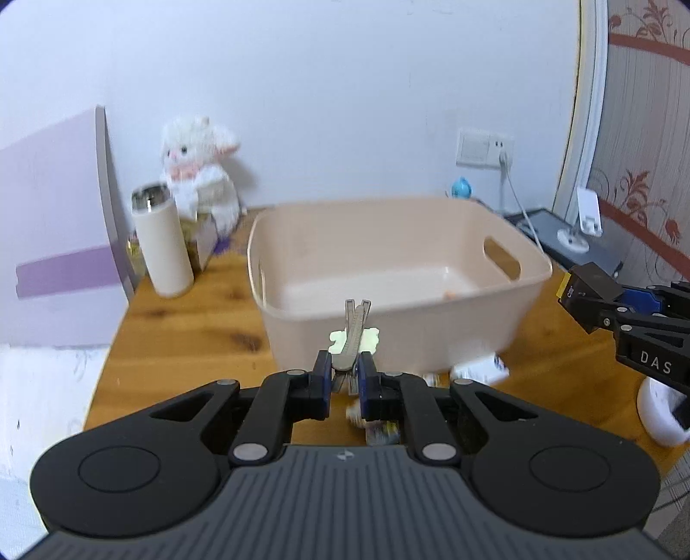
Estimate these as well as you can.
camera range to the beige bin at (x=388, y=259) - 44.7cm
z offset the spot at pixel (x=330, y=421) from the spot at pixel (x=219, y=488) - 22.9cm
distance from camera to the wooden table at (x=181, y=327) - 36.8cm
